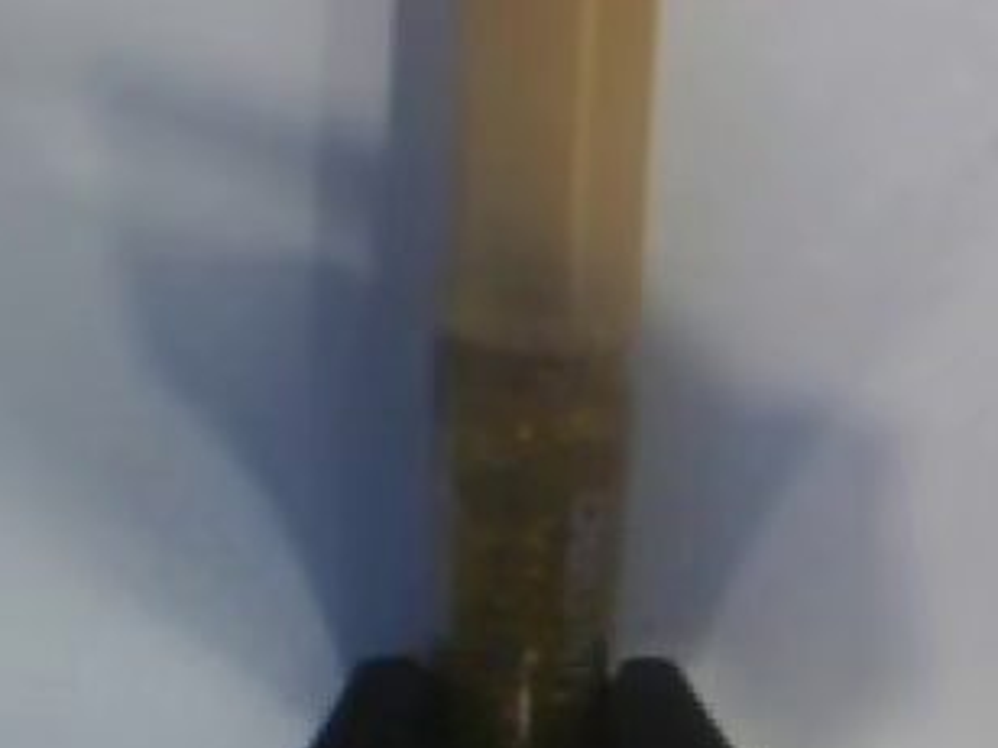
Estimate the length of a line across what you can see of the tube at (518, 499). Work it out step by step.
Real span ≈ 1.3 cm
Edge pixels: (445, 495), (622, 505)
Apparent span = √((622 - 445)² + (505 - 495)²) = 177 px
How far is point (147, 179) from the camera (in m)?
0.106
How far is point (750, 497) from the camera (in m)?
0.119
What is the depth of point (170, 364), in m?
0.111
